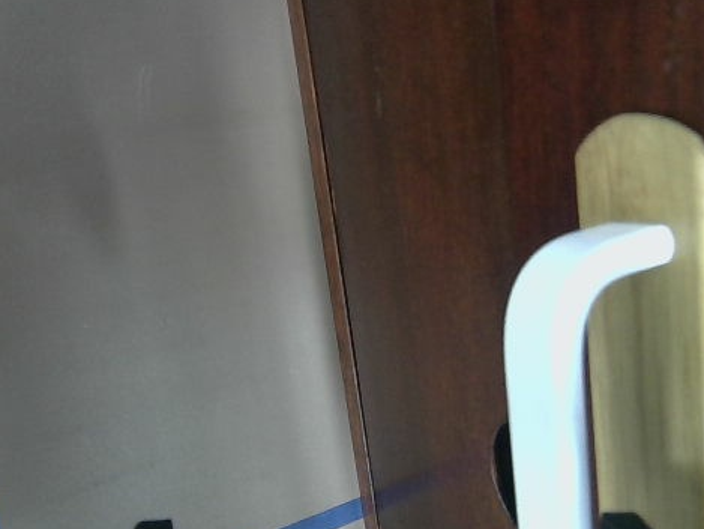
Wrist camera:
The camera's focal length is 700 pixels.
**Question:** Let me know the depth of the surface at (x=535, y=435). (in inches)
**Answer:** Approximately 5.2in.

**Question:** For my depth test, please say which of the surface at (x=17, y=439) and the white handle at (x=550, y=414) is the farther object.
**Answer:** That would be the surface at (x=17, y=439).

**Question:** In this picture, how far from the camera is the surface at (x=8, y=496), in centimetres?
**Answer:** Depth: 23.4cm.

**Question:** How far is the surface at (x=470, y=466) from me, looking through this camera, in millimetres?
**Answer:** The camera is 215mm from the surface at (x=470, y=466).

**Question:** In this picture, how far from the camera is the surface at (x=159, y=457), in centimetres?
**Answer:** 25.8cm or so.

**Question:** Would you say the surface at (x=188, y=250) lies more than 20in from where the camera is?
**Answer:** No.

